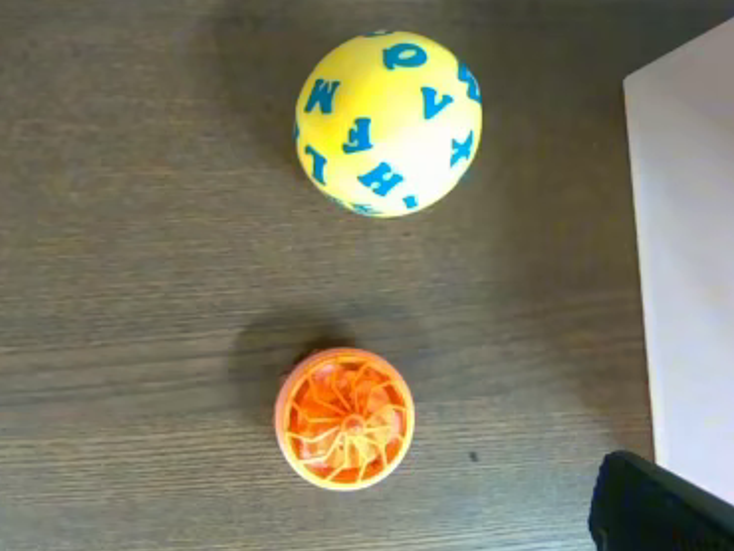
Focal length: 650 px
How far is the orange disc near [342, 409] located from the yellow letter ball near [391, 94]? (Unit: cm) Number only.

11.1

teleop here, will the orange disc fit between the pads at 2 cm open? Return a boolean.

false

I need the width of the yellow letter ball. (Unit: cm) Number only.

6.2

